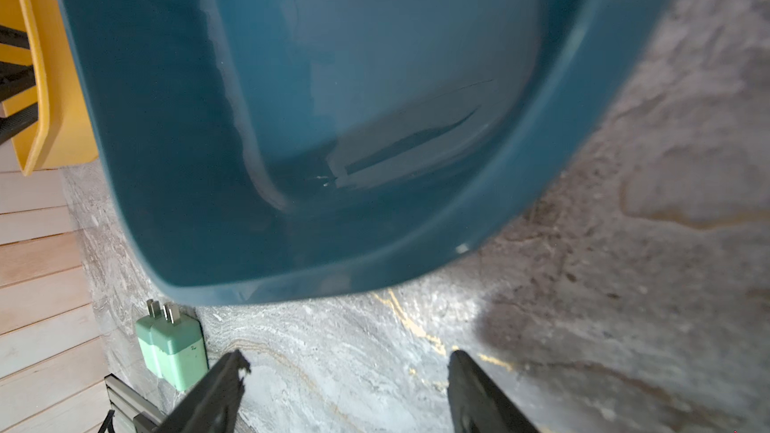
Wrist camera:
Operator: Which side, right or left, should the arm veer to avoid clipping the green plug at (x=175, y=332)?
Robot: Right
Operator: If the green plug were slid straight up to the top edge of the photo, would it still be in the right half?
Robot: No
